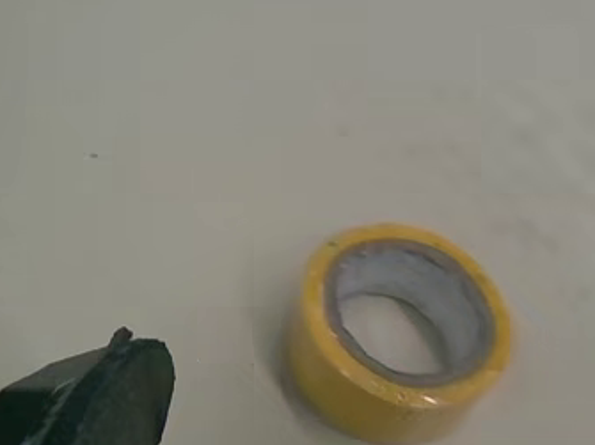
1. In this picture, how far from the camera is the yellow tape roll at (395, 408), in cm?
12.5 cm
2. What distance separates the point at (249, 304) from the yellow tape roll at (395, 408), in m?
0.036 m
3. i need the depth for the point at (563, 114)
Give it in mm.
215 mm
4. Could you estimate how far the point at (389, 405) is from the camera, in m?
0.124 m
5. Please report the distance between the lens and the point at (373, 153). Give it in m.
0.177 m
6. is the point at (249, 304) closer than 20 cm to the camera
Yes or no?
Yes
